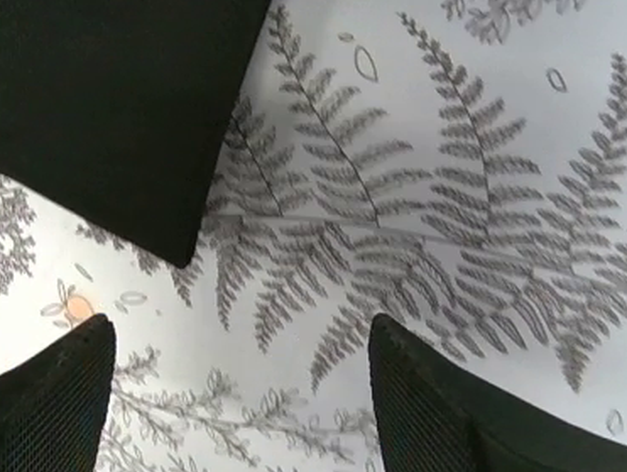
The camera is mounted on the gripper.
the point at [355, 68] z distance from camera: 6 inches
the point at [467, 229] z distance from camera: 6 inches
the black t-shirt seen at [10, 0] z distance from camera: 7 inches
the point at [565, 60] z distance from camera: 6 inches
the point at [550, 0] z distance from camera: 5 inches
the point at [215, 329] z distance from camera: 8 inches
